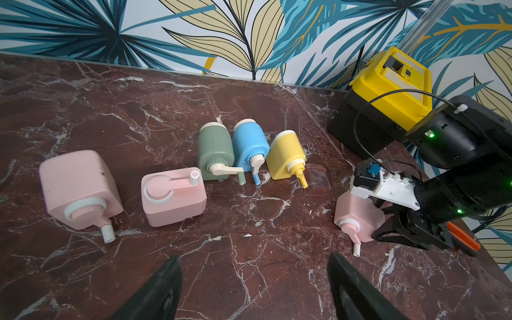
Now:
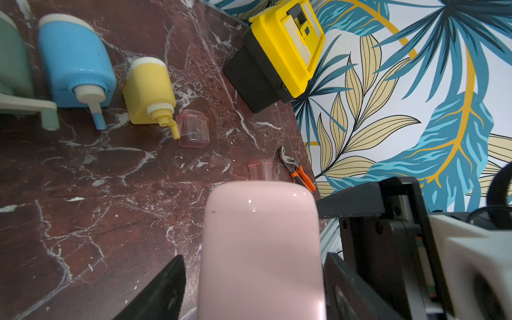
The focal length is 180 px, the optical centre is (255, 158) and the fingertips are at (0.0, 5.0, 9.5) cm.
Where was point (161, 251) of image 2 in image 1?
[307, 293]
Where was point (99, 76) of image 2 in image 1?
[263, 148]
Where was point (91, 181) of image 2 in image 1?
[254, 222]
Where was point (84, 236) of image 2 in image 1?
[254, 266]
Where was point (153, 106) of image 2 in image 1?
[292, 162]
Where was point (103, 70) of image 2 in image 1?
[265, 143]
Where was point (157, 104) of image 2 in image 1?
[295, 160]
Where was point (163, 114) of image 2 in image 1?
[299, 167]
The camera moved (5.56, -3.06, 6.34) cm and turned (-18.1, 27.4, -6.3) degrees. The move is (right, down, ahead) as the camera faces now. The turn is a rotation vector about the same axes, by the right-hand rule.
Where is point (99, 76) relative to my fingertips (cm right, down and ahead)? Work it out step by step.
Same point in image 1: (263, 148)
Lens distortion: small
Without the rotation = (263, 148) rotated by (18.1, -27.4, 6.3) degrees = (173, 78)
Disparity in x = 173 - 99 = 74 px
Pixels from centre = 173 - 255 = -82 px
Depth = (focal length · move right - pixels from centre · move ahead) / disparity = (180 · 5.56 - (-82) · 6.34) / 74 = (1000.8 - (-519.88)) / 74 = 1520.68 / 74 = 20.5 cm
Right of the camera ≈ -17.9 cm
Down from the camera ≈ -8.9 cm
From the fingertips = (right, down, depth) - fingertips = (-17.9, -8.9, 20.5) - (0.0, 5.0, 9.5) = (-17.9, -13.9, 11.0) cm
Between the fingers? no
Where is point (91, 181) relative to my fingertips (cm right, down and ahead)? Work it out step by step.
Same point in image 1: (254, 222)
Lens distortion: small
Without the rotation = (254, 222) rotated by (18.1, -27.4, 6.3) degrees = (158, 160)
Disparity in x = 158 - 91 = 67 px
Pixels from centre = 158 - 255 = -97 px
Depth = (focal length · move right - pixels from centre · move ahead) / disparity = (180 · 5.56 - (-97) · 6.34) / 67 = (1000.8 - (-614.98)) / 67 = 1615.78 / 67 = 24.1 cm
Right of the camera ≈ -22.1 cm
Down from the camera ≈ 2.9 cm
From the fingertips = (right, down, depth) - fingertips = (-22.1, 2.9, 24.1) - (0.0, 5.0, 9.5) = (-22.1, -2.1, 14.6) cm
Between the fingers? no
